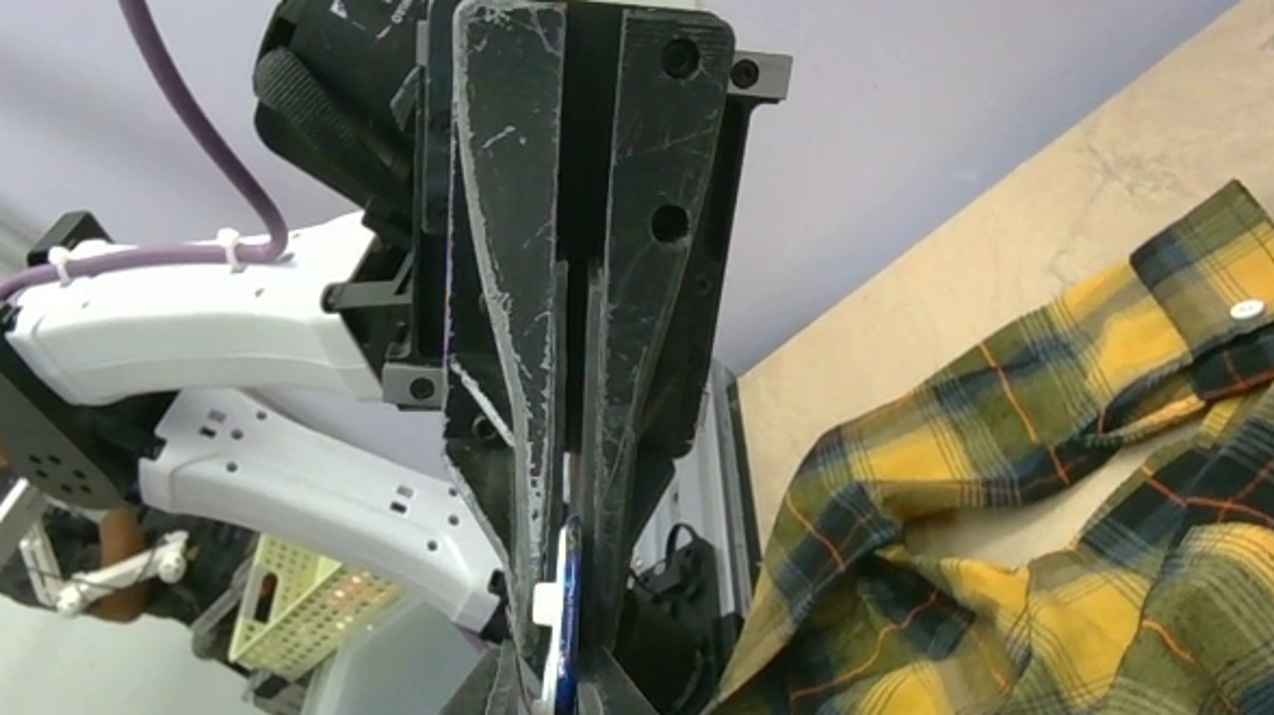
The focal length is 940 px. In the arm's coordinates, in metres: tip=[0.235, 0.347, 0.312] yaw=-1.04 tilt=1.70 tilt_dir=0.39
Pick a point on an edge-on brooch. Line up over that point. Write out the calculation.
Edge-on brooch: at (562, 640)
Going straight down, the gripper lands at: (546, 655)
Gap right in the image ~ 0.007 m
Gap up in the image ~ -0.003 m
Image right, in the arm's axes = (cos(yaw), sin(yaw)) = (cos(-1.04), sin(-1.04)) = (0.506, -0.862)
Image up, in the arm's axes = (-sin(yaw), cos(yaw)) = (0.862, 0.506)
Move = gap right * image right + gap up * image up = 0.007 * (0.506, -0.862) + (-0.003) * (0.862, 0.506) = (0.001, -0.008) m
Target = tip + move = (0.235, 0.347) + (0.001, -0.008) = (0.236, 0.339) m
Length of the move = sqrt(0.001**2 + (-0.008)**2) = 0.008 m
Lined up before the move (within 0.02 m)? 0.008 < 0.02, so yes
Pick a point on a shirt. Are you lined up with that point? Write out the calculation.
Shirt: at (1186, 542)
Going straight down, the gripper lands at: (546, 655)
Gap right in the image ~ 0.084 m
Gap up in the image ~ 0.155 m
Image right, in the arm's axes = (cos(yaw), sin(yaw)) = (cos(-1.04), sin(-1.04)) = (0.506, -0.862)
Image up, in the arm's axes = (-sin(yaw), cos(yaw)) = (0.862, 0.506)
Move = gap right * image right + gap up * image up = 0.084 * (0.506, -0.862) + 0.155 * (0.862, 0.506) = (0.176, 0.006) m
Target = tip + move = (0.235, 0.347) + (0.176, 0.006) = (0.411, 0.353) m
Length of the move = sqrt(0.176**2 + 0.006**2) = 0.176 m
Lined up (within 0.02 m)? 0.176 >= 0.02, so no
